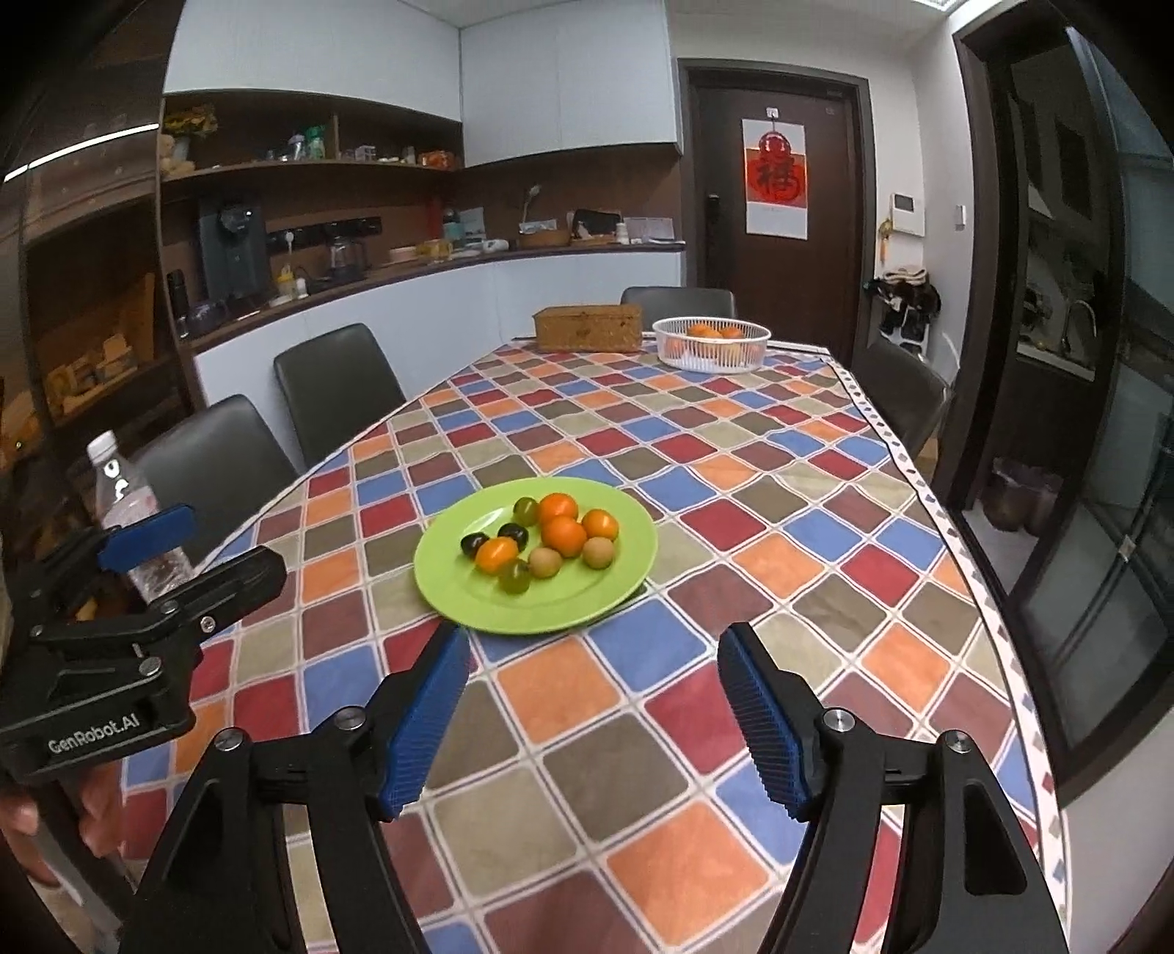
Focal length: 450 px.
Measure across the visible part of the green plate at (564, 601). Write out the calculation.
Real size ≈ 21.7 cm
Edges: (414, 562), (656, 550)
Size in the image = √((656 − 414)² + (562 − 550)²) = 242 px
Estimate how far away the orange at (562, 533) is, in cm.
38.9
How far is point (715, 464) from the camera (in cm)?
54.9
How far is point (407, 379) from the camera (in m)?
1.480
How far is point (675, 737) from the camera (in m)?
0.256
